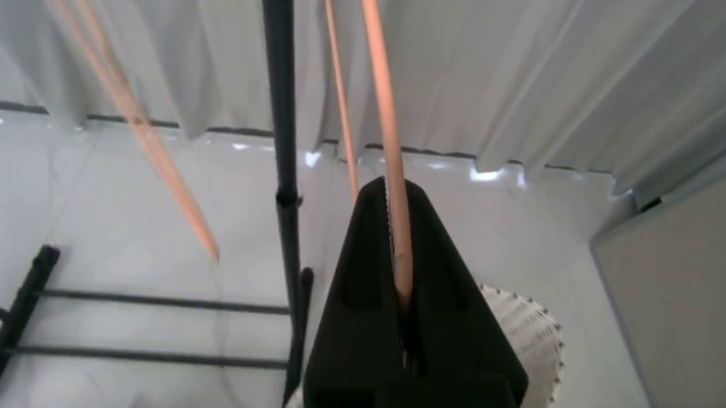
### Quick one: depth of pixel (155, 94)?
1.268 m.

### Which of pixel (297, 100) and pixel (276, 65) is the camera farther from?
Pixel (297, 100).

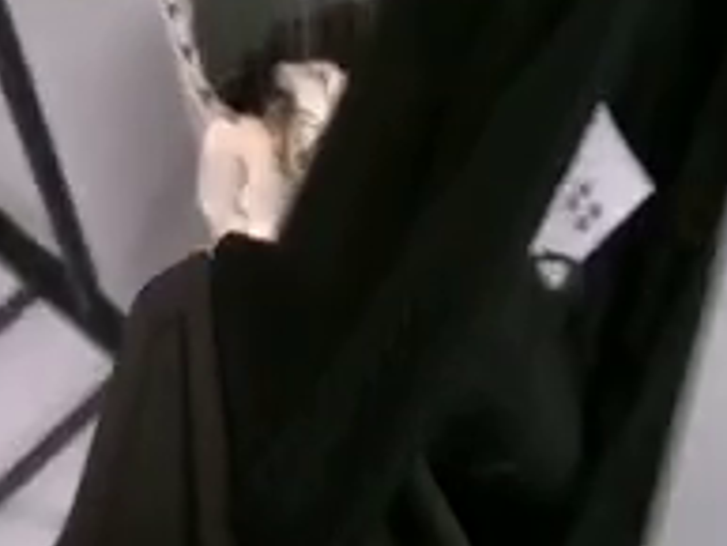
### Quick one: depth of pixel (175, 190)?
1.287 m.

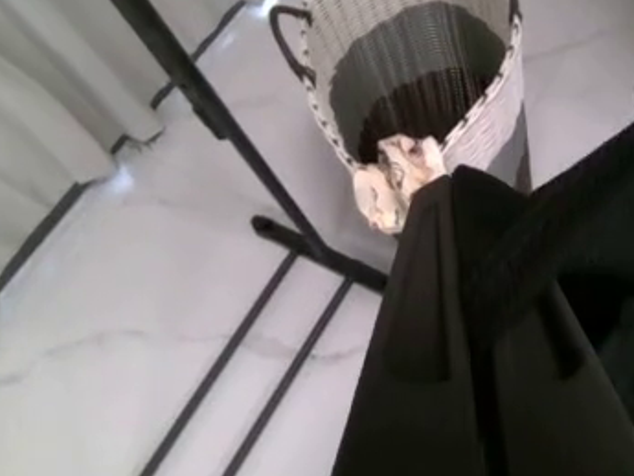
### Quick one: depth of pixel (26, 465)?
1.261 m.

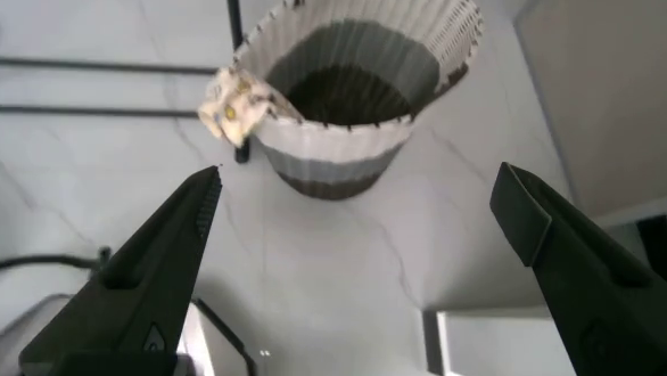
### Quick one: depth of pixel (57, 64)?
1.007 m.

